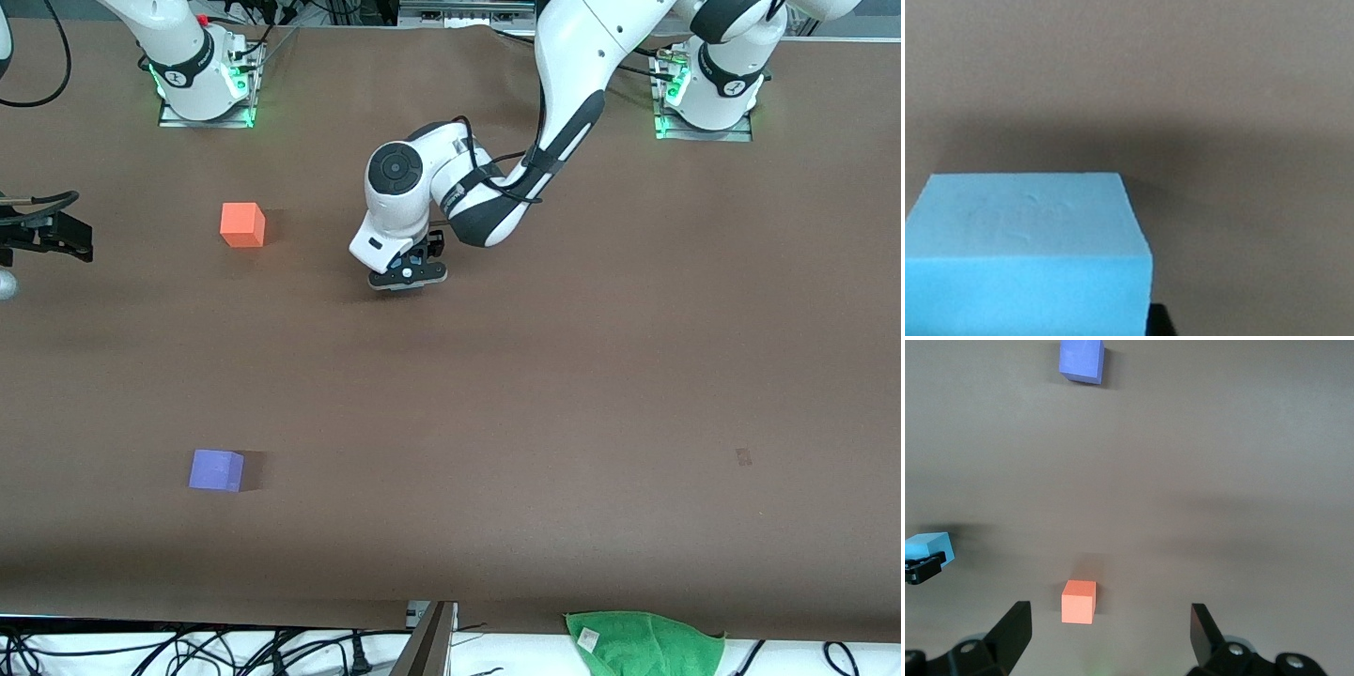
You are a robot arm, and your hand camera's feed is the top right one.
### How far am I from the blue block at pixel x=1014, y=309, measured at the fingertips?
approximately 44 millimeters

